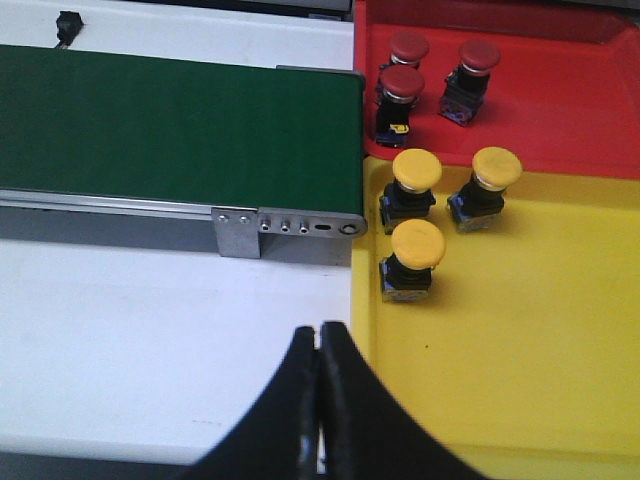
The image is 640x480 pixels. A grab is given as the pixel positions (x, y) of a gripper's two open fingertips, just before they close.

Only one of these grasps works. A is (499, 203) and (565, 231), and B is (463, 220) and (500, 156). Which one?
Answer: B

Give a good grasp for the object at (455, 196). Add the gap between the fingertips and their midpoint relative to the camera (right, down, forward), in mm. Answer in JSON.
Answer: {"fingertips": [[443, 181], [523, 181]], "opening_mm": 67, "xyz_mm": [138, -39, 408]}

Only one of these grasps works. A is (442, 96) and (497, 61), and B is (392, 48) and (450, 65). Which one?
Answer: A

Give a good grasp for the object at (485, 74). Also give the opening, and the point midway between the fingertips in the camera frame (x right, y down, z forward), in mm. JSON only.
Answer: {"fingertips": [[440, 69], [500, 87]], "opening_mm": 59, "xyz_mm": [146, -143, 473]}

